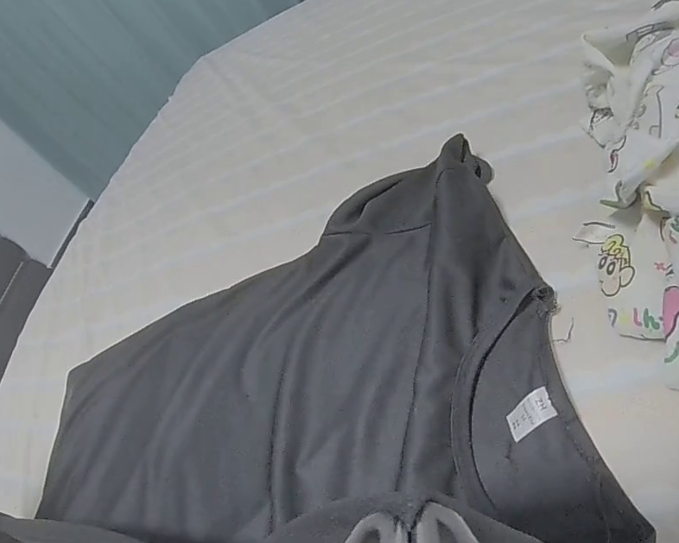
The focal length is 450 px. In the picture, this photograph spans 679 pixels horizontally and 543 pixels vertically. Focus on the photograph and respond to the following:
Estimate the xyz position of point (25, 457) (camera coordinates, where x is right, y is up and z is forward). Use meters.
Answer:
(-0.447, -0.253, 0.538)

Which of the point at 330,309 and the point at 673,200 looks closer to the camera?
the point at 673,200

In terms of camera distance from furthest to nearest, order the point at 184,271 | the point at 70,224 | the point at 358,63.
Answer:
1. the point at 70,224
2. the point at 358,63
3. the point at 184,271

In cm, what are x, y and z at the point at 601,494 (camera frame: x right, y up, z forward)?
(13.6, -11.9, 19.6)

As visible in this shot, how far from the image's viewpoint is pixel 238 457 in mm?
341

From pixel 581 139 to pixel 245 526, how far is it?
0.416 metres

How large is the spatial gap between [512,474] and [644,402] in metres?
0.088

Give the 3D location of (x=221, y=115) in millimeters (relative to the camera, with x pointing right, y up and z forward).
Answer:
(-238, 309, 865)

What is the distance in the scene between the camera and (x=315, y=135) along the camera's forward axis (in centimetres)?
59.3

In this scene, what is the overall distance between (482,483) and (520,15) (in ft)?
1.922

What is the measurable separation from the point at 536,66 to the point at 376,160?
0.694 ft

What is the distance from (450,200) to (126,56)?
1.976 m

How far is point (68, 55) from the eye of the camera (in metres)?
1.772

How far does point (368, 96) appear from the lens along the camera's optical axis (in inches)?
23.30

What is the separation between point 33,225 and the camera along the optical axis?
2.134 meters

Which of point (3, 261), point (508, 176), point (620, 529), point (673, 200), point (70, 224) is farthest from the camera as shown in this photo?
point (70, 224)

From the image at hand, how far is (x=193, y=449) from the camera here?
0.370 metres

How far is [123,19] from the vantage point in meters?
1.634

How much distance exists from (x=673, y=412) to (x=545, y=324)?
0.096 m

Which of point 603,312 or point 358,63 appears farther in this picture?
point 358,63

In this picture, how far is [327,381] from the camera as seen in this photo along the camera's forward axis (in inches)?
13.26

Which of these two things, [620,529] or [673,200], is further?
[673,200]

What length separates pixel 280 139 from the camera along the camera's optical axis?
0.646 m
